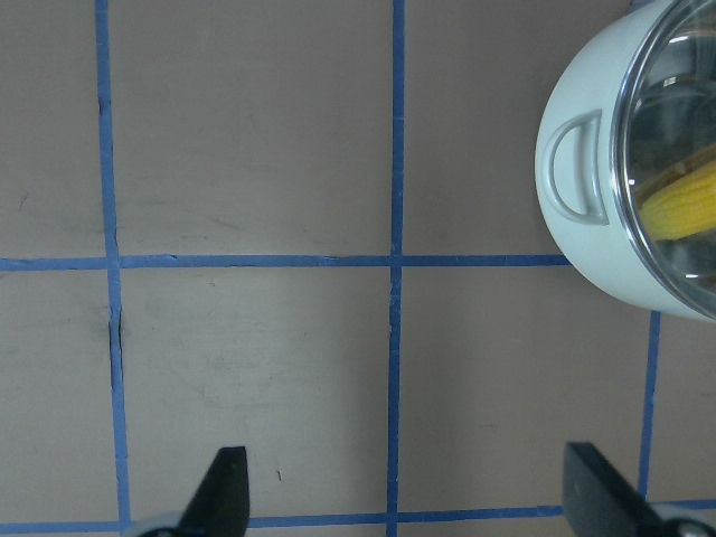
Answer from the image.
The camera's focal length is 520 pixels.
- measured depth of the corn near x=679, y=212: 0.37 metres
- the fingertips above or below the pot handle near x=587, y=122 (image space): Below
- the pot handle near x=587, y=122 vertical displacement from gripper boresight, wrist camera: Up by 0.13 metres
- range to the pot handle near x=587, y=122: 0.33 metres
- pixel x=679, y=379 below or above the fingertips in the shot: Above
